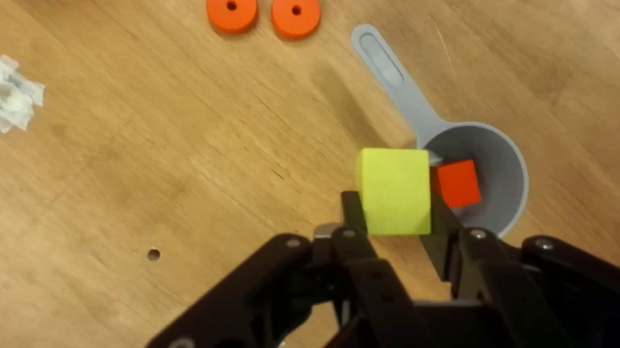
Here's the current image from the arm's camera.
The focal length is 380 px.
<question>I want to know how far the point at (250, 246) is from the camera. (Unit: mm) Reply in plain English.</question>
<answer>Measured from the camera, the point at (250, 246) is 300 mm away.</answer>
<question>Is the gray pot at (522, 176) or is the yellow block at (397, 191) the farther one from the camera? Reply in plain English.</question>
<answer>Depth comparison of the gray pot at (522, 176) and the yellow block at (397, 191): the farther is the gray pot.</answer>
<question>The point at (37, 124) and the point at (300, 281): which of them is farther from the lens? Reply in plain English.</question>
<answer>Of the point at (37, 124) and the point at (300, 281), the more distant from the viewpoint is the point at (37, 124).</answer>
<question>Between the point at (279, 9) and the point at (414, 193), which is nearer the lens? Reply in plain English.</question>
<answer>Of the point at (279, 9) and the point at (414, 193), the one nearer the lens is the point at (414, 193).</answer>
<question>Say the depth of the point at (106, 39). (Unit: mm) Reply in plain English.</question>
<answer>The depth of the point at (106, 39) is 280 mm.</answer>
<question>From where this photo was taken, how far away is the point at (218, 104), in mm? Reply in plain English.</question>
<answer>The camera is separated from the point at (218, 104) by 291 mm.</answer>
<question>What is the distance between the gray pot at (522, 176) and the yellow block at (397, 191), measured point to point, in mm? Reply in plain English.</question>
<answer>The gray pot at (522, 176) and the yellow block at (397, 191) are 156 mm apart.</answer>
